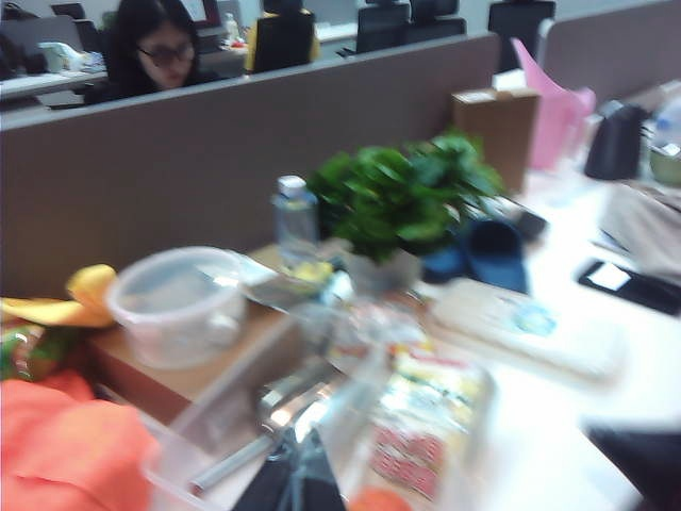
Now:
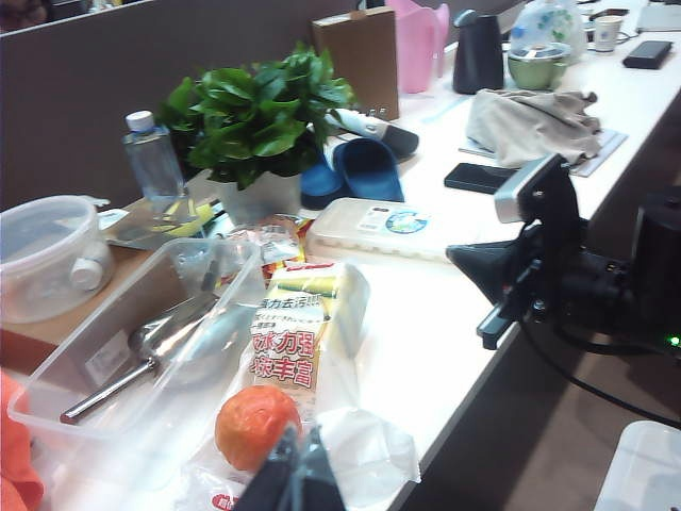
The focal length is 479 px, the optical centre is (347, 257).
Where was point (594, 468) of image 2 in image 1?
out of view
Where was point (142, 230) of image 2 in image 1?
[275, 289]
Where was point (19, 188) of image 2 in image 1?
[169, 229]
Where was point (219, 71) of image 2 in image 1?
[379, 154]
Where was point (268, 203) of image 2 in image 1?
[395, 279]
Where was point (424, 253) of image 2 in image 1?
[552, 359]
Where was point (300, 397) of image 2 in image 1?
[421, 508]
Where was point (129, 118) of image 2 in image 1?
[282, 182]
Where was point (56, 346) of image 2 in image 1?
[191, 402]
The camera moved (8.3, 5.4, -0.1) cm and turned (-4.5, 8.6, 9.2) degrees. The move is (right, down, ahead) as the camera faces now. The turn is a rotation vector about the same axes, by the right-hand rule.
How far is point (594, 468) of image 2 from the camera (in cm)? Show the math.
In image 1: out of view, so can't triangulate
Depth by eye ≈ 119.1 cm
